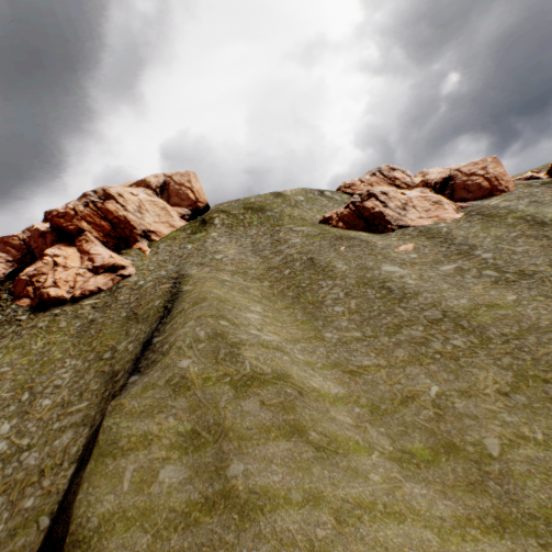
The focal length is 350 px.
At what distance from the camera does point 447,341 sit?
22195 millimetres

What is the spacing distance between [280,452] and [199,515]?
12.4ft

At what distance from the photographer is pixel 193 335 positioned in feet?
74.3

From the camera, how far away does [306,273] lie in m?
35.8

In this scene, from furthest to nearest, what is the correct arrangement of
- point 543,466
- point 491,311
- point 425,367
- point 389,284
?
point 389,284 > point 491,311 > point 425,367 > point 543,466

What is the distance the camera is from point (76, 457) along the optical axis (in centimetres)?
2178

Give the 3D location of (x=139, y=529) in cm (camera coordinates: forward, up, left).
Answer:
(1235, -892, 478)

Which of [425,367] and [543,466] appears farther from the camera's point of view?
[425,367]

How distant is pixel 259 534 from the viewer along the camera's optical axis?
11.3 m

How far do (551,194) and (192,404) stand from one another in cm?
4304

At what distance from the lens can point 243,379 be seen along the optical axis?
738 inches

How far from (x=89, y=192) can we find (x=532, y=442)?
5885cm

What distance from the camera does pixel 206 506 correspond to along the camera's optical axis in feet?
41.8

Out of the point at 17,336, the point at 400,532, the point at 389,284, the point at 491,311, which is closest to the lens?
the point at 400,532

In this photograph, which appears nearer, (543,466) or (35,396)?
(543,466)

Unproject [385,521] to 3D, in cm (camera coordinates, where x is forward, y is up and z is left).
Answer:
(1199, -850, -380)

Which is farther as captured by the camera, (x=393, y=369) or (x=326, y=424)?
(x=393, y=369)

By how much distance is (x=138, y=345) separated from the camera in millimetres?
29486

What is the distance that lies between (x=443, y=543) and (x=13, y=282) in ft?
188

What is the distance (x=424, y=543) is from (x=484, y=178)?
46063 mm

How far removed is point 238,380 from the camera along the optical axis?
18.7 metres

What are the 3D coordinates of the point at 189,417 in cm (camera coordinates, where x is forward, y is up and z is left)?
(1677, -677, 413)

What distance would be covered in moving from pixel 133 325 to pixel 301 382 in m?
22.3
